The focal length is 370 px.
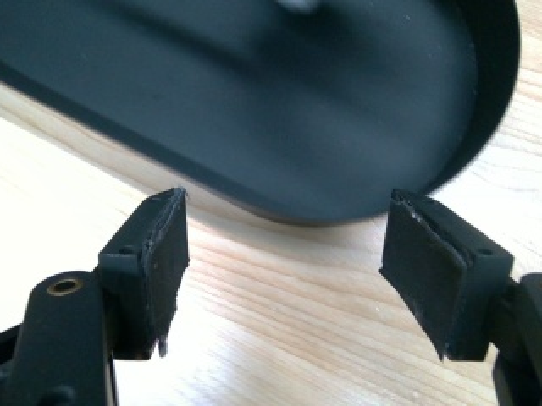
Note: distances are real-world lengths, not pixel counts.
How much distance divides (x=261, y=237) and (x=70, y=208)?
9.2 centimetres

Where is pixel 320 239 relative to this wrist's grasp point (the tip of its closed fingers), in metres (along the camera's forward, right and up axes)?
(0.054, 0.018, -0.010)

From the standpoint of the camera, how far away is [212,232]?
0.168m

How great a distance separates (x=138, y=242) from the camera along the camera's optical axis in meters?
0.072

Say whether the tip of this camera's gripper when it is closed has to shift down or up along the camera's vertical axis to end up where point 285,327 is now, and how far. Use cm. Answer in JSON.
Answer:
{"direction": "down", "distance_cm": 4.8}

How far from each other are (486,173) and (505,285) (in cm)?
11.6

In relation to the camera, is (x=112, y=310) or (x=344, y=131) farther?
(x=344, y=131)

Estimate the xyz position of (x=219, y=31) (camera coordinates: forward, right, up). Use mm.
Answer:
(180, -26, 85)

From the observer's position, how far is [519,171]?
171mm

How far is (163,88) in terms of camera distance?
0.176m

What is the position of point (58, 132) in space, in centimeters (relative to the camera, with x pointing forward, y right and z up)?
(17.7, -10.5, 3.5)

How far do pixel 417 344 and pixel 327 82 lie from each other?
12.5 cm

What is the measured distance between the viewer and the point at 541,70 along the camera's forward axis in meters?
0.178

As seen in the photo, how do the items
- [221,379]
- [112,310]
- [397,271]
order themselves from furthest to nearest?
[221,379]
[397,271]
[112,310]

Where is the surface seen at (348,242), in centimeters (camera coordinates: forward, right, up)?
(16.7, 3.4, -1.8)

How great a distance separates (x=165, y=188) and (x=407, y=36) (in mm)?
137

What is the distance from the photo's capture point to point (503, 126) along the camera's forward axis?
6.86 inches

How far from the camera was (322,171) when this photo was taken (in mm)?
170

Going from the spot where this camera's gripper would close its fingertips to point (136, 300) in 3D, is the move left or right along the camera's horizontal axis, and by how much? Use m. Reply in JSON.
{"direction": "left", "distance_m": 0.030}

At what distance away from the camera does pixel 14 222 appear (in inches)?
6.71

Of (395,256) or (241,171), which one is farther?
(241,171)

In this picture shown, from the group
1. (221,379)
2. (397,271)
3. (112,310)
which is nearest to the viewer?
(112,310)

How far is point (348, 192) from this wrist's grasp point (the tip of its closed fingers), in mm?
65

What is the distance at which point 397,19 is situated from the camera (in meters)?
0.181

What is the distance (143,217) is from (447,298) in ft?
0.223
